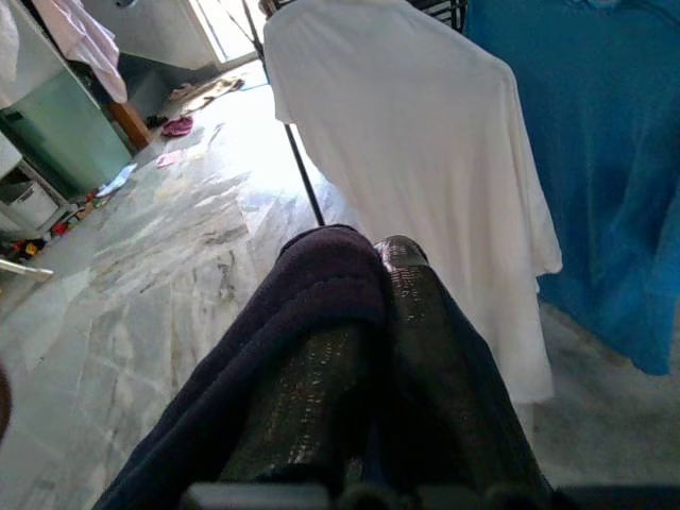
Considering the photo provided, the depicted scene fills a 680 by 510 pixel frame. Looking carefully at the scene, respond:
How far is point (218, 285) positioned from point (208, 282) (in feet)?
0.160

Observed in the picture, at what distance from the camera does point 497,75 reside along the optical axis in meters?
0.465

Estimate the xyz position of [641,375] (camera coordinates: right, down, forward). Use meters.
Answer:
(0.617, 0.256, 0.873)

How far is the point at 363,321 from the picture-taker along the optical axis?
0.206ft

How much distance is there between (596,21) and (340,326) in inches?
23.82

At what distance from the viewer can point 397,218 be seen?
742mm

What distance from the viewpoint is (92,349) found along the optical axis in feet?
4.548

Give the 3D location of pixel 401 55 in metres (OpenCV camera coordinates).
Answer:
(0.076, -0.243, 0.531)

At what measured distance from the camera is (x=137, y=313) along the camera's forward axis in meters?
1.436

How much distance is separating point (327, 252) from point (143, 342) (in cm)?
143.6

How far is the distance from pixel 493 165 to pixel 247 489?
52.9 centimetres

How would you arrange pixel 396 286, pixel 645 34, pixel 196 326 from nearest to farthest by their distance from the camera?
pixel 396 286 < pixel 645 34 < pixel 196 326

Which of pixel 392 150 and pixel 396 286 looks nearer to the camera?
pixel 396 286

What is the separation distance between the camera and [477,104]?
0.496 meters

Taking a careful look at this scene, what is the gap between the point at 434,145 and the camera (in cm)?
57.8

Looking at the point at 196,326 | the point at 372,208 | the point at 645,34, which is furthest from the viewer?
the point at 196,326

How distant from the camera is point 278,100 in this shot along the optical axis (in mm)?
675

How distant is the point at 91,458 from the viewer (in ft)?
3.637

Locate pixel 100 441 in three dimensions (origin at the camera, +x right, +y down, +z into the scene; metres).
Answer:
(-0.640, 0.508, 1.135)

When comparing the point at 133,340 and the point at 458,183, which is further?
the point at 133,340

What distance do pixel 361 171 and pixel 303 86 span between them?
163 millimetres

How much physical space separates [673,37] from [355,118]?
38.3 cm

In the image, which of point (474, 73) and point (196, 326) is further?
point (196, 326)
